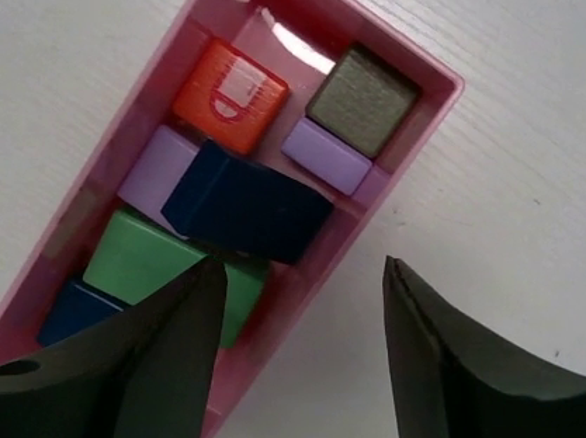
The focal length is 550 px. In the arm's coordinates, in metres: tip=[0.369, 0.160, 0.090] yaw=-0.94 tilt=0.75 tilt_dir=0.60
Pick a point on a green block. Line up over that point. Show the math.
Green block: pixel (137, 257)
Going straight down, the gripper lands at: (305, 235)
Error right in the image ≈ -0.059 m
Error up in the image ≈ -0.006 m
Image right, in the arm's axes = (cos(yaw), sin(yaw)) = (cos(-0.94), sin(-0.94)) = (0.590, -0.808)
Image up, in the arm's axes = (-sin(yaw), cos(yaw)) = (0.808, 0.590)
Move = error right × image right + error up × image up = -0.059 × (0.590, -0.808) + (-0.006) × (0.808, 0.590) = (-0.040, 0.044) m
Goal = tip + move = (0.369, 0.160) + (-0.040, 0.044) = (0.329, 0.204) m
Distance to move = √((-0.040)² + 0.044²) = 0.059 m
Lined up already (within 0.02 m)? 0.059 ≥ 0.02, so no
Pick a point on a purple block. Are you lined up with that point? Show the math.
Purple block: pixel (312, 146)
Going straight down, the gripper lands at: (305, 235)
Error right in the image ≈ 0.003 m
Error up in the image ≈ 0.033 m
Image right, in the arm's axes = (cos(yaw), sin(yaw)) = (cos(-0.94), sin(-0.94)) = (0.590, -0.808)
Image up, in the arm's axes = (-sin(yaw), cos(yaw)) = (0.808, 0.590)
Move = error right × image right + error up × image up = 0.003 × (0.590, -0.808) + 0.033 × (0.808, 0.590) = (0.028, 0.017) m
Goal = tip + move = (0.369, 0.160) + (0.028, 0.017) = (0.397, 0.177) m
Distance to move = √(0.028² + 0.017²) = 0.033 m
Lined up (within 0.02 m)? 0.033 ≥ 0.02, so no
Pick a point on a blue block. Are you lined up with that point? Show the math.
Blue block: pixel (233, 202)
Going straight down, the gripper lands at: (305, 235)
Error right in the image ≈ -0.022 m
Error up in the image ≈ 0.015 m
Image right, in the arm's axes = (cos(yaw), sin(yaw)) = (cos(-0.94), sin(-0.94)) = (0.590, -0.808)
Image up, in the arm's axes = (-sin(yaw), cos(yaw)) = (0.808, 0.590)
Move = error right × image right + error up × image up = -0.022 × (0.590, -0.808) + 0.015 × (0.808, 0.590) = (-0.001, 0.027) m
Goal = tip + move = (0.369, 0.160) + (-0.001, 0.027) = (0.368, 0.187) m
Distance to move = √((-0.001)² + 0.027²) = 0.027 m
Lined up (within 0.02 m)? 0.027 ≥ 0.02, so no
